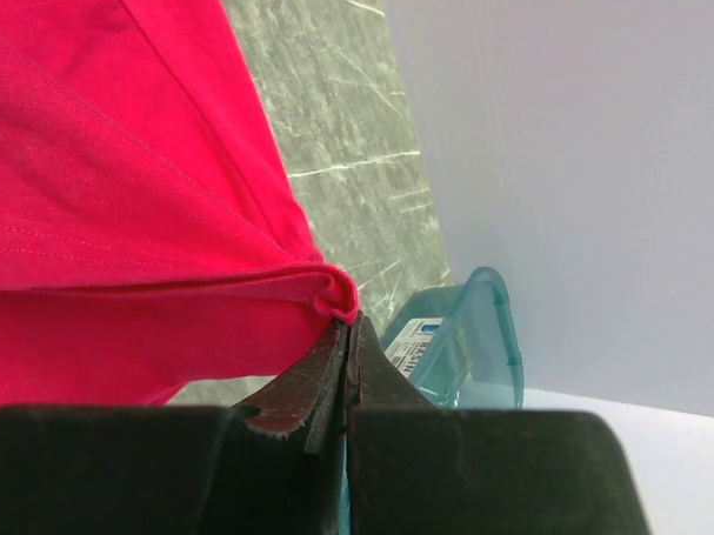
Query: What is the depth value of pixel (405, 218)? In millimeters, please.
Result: 517 mm
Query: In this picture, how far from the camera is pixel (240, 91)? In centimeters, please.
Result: 31.3 cm
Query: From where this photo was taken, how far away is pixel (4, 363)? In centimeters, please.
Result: 21.0 cm
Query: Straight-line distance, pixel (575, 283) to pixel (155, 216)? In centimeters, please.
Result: 46.1 cm
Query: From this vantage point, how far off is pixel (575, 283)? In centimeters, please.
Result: 52.6 cm
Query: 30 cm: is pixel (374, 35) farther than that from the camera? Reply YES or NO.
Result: YES
